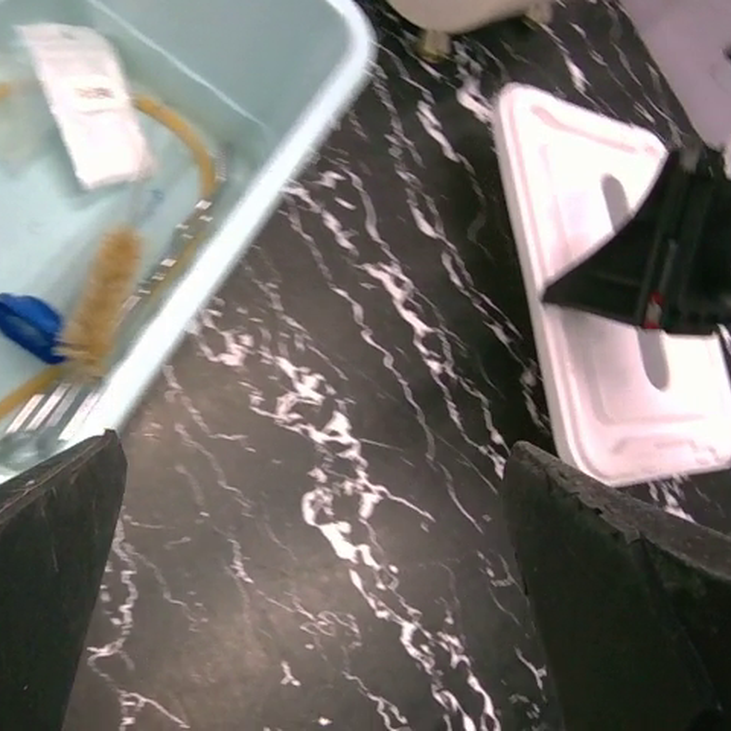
Prompt: From the camera's view, which of right or left makes the statement 'the lid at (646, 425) lies to the ___ of the small white packet at (72, 54)' true?
Response: right

Prompt: To put a marker next to the small white packet at (72, 54) on the side farthest from the lid, should it go on the left or right of the small white packet at (72, 54) in the photo?
Response: left

Prompt: If you spun the picture half a turn, which of the small white packet at (72, 54) or the lid would sit lower in the frame?
Response: the small white packet

